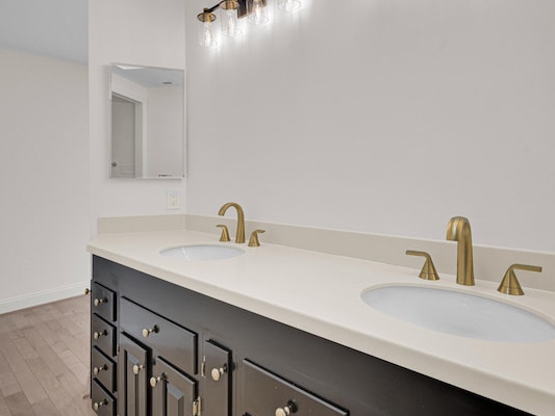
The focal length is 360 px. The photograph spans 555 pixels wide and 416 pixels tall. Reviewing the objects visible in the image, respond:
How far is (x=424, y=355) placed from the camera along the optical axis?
21.6 inches

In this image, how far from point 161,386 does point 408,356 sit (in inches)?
36.6

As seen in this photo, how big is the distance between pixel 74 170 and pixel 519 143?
362cm

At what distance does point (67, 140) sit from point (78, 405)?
2475mm

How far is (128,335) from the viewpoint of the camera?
1.36 m

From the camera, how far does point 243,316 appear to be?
0.89 meters

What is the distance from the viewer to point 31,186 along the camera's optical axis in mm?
3196

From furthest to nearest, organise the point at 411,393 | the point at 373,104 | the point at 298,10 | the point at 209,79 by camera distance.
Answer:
the point at 209,79 → the point at 298,10 → the point at 373,104 → the point at 411,393

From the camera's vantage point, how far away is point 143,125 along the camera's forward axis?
1.96 metres

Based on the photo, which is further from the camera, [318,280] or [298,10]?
[298,10]

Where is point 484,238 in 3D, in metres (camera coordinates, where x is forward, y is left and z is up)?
(0.99, -0.58, -0.09)

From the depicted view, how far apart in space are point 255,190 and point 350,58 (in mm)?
683

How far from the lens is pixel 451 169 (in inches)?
41.1

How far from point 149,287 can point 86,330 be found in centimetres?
197

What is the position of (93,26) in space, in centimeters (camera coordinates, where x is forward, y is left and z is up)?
(182, 93, 92)

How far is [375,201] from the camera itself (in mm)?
1221

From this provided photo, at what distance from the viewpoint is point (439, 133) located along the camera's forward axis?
107cm

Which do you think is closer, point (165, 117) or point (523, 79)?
point (523, 79)

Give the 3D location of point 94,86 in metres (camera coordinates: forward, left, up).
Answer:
(1.85, 0.94, 0.62)

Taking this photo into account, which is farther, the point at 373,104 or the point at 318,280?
the point at 373,104

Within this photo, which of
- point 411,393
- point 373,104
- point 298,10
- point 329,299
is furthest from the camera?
point 298,10

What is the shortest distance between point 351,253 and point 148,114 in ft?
4.51

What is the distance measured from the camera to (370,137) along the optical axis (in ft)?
4.03
